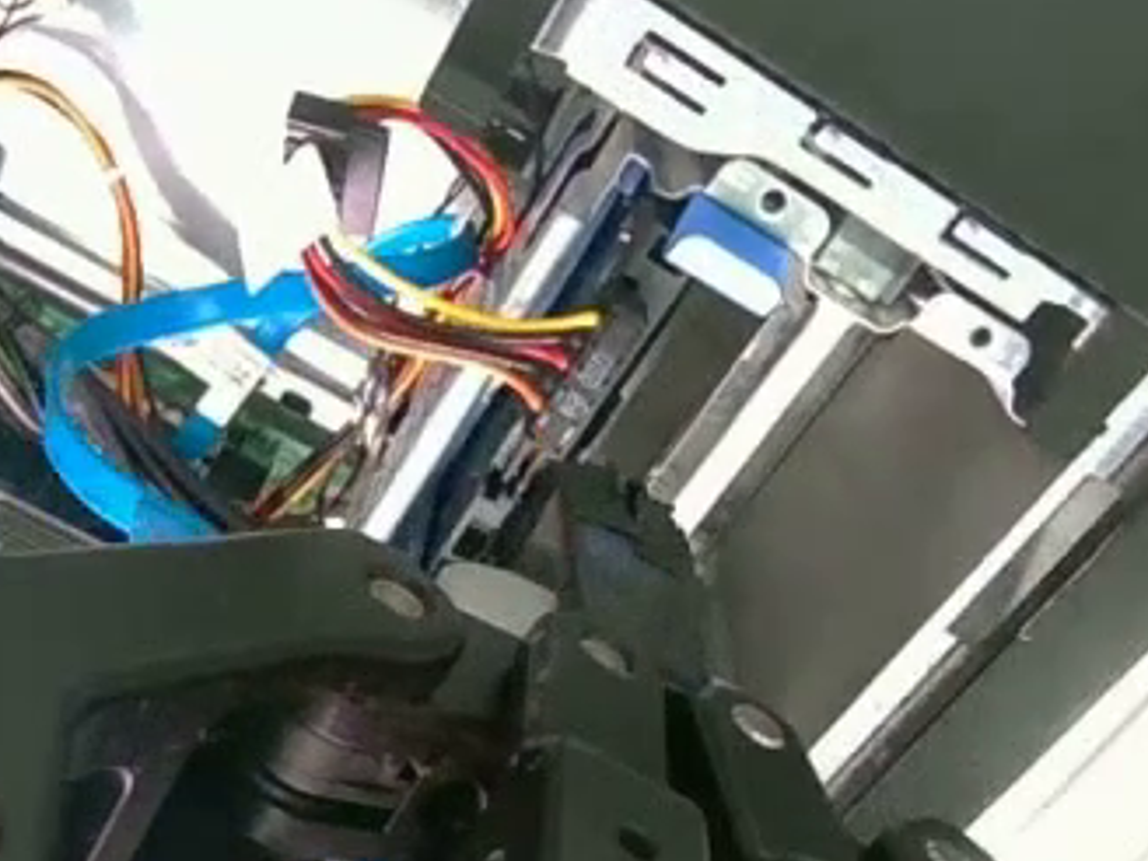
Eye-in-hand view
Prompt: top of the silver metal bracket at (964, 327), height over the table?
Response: 6.3 inches

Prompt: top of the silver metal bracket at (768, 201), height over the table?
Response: 6.3 inches

